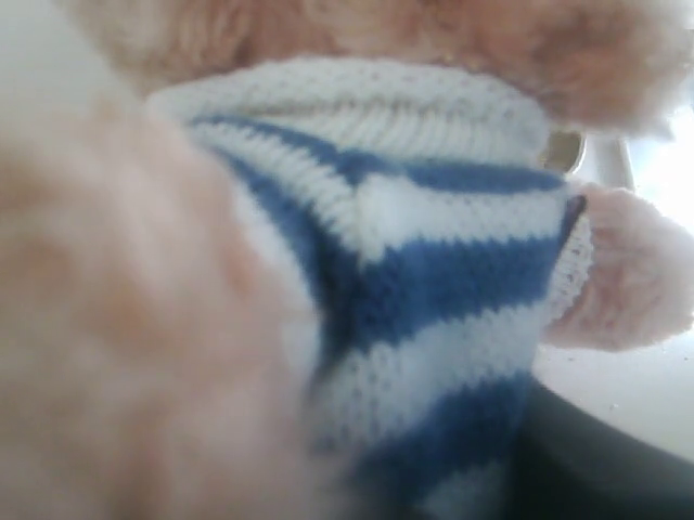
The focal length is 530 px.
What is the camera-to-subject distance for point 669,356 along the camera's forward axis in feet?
1.266

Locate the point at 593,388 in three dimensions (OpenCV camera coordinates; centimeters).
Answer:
(15.6, 9.5, 33.7)

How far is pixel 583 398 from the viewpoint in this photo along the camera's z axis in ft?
1.083

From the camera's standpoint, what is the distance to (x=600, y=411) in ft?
1.091

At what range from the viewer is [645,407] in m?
0.352

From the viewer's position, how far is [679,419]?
0.363m

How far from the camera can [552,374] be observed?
327mm

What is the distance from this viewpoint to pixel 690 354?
0.399m

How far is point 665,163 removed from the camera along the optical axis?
0.500 meters

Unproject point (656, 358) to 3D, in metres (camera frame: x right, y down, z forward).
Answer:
(0.219, 0.086, 0.378)

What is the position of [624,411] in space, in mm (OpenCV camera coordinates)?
(177, 111, 342)

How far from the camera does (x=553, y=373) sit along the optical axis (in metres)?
0.328
